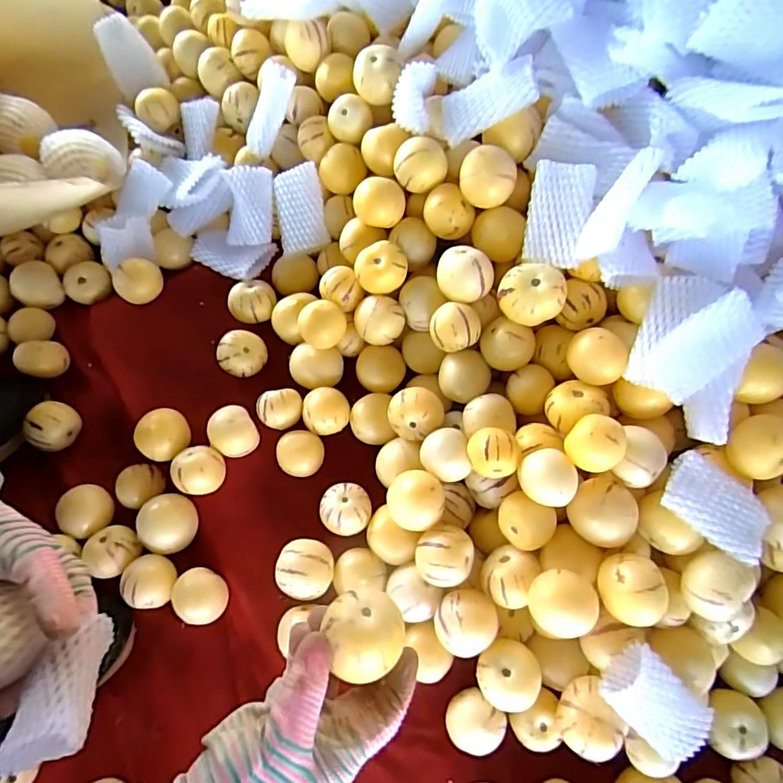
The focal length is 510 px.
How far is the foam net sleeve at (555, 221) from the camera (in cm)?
44.4
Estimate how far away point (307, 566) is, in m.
0.447
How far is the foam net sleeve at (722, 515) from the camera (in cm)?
39.6
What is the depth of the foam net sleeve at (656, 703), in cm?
39.9
